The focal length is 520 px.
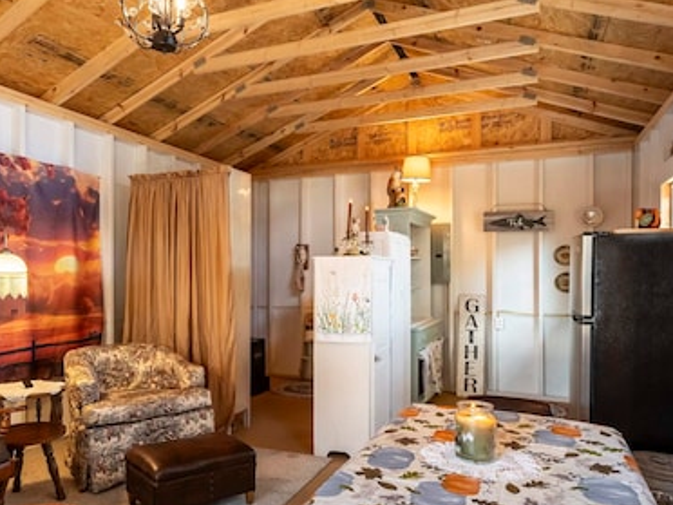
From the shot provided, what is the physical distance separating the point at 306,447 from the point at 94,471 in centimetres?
177

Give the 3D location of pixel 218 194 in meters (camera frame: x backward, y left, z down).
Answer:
(-4.52, 1.06, -0.50)

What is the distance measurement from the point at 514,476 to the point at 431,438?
0.37 metres

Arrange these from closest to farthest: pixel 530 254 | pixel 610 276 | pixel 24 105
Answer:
pixel 610 276, pixel 24 105, pixel 530 254

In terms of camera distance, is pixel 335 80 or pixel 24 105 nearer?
pixel 24 105

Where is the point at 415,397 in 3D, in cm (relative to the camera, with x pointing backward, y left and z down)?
(-530, -77, 149)

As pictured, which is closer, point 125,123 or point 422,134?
point 125,123

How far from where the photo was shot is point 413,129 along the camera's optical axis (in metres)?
7.00

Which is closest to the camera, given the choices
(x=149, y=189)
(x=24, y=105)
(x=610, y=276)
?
(x=610, y=276)

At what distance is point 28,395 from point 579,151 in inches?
237

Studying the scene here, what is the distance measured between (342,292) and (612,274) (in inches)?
69.6

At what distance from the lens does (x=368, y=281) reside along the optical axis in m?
4.05

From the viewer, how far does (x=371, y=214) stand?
4.61 m

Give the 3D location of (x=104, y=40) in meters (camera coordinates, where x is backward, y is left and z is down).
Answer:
(-3.93, 1.80, -1.61)

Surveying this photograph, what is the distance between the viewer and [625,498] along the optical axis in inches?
55.4

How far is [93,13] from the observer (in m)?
3.64

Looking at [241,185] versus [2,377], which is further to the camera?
[241,185]

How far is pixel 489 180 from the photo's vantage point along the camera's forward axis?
663 centimetres

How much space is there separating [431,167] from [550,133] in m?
1.34

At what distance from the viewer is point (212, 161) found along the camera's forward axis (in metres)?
6.73

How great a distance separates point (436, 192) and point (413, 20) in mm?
2837

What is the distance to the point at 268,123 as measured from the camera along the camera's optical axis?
656cm

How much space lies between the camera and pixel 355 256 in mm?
4136
